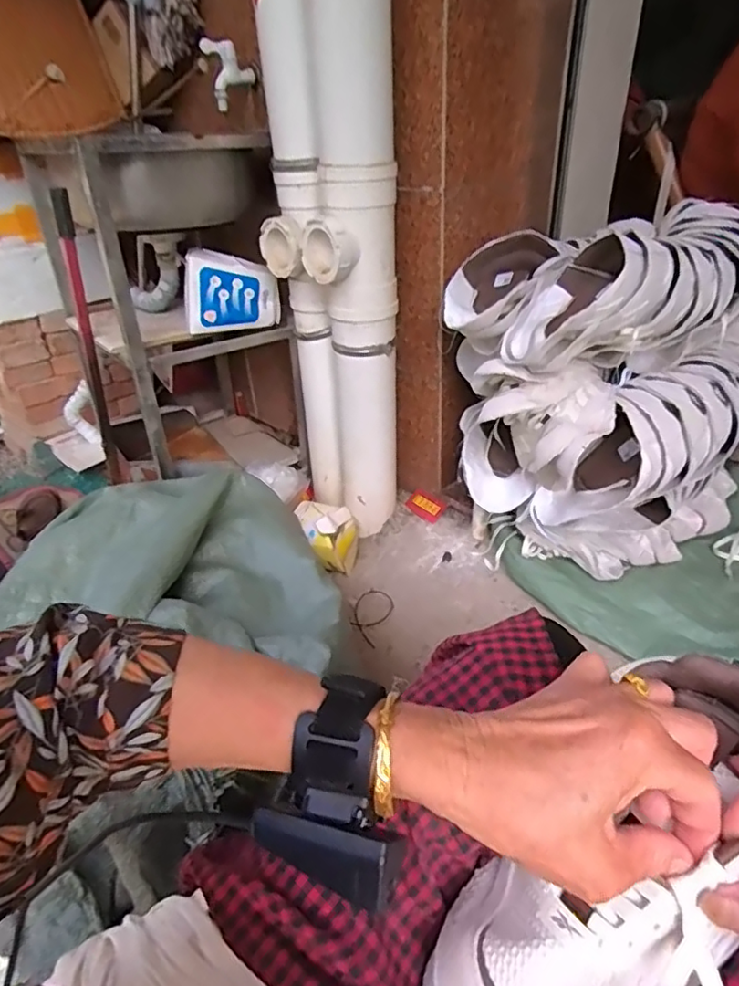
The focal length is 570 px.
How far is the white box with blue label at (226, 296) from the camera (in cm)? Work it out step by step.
Endpoints: (183, 293), (278, 293)
True span ≈ 17.8 cm
Apparent span = 278 - 183 = 95 px
Distance = focal length · true span / apparent span = 570 · 17.8 / 95 = 106.8 cm
